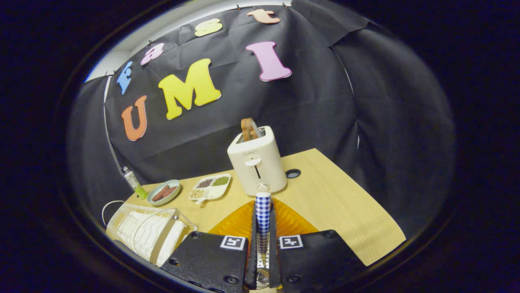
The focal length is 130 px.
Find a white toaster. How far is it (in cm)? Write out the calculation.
Location: (253, 154)
Endpoints: (234, 169), (280, 155)
Size in the image = √((280 - 234)² + (169 - 155)²) = 48 px
Actual size ≈ 11.7 cm
Distance = focal length × actual size / size in the image = 130 × 11.7 / 48 = 31.7 cm
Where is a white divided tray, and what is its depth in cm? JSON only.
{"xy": [213, 191], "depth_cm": 41.9}
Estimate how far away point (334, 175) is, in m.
0.353
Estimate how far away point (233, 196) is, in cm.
38.8
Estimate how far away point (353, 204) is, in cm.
21.6
